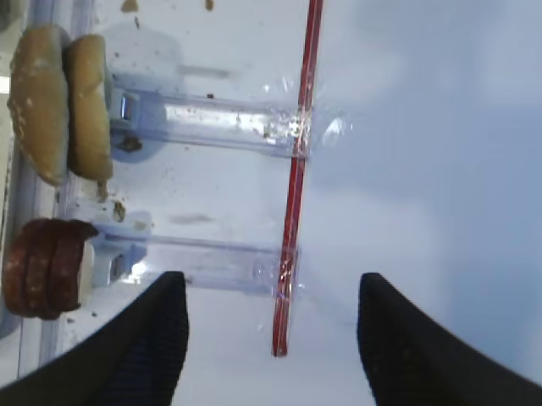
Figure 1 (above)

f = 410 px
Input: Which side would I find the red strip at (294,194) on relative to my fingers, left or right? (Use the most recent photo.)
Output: Should be right.
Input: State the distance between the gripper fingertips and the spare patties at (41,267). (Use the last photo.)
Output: 18.2 cm, roughly.
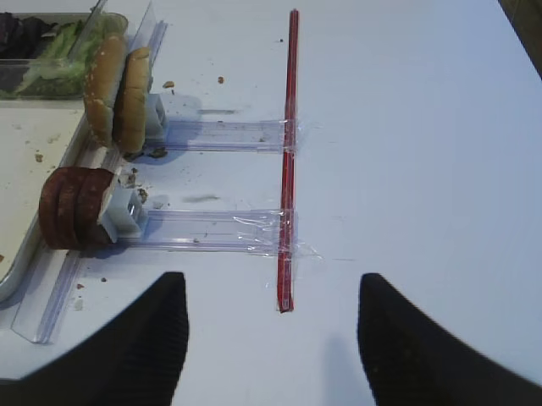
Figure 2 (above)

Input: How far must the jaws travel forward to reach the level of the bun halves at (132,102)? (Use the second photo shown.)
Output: Approx. 23.0 cm.
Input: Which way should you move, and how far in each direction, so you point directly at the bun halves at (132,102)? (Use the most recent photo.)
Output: Shift 10.9 cm to the left and 1.9 cm up.
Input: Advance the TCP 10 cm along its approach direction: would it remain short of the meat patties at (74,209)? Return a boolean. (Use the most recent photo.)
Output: True
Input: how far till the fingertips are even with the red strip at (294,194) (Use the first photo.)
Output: About 18.9 cm along the axis.
